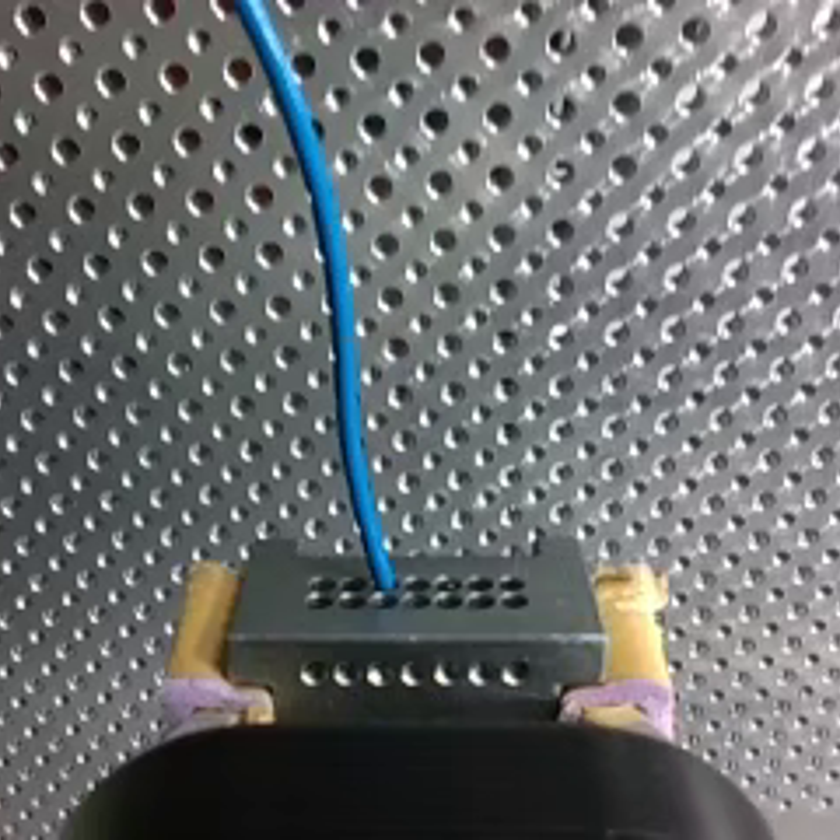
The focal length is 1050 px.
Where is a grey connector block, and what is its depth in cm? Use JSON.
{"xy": [467, 645], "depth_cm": 11.0}
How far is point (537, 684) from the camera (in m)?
0.11
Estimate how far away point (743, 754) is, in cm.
50.5
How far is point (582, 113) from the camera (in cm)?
33.5
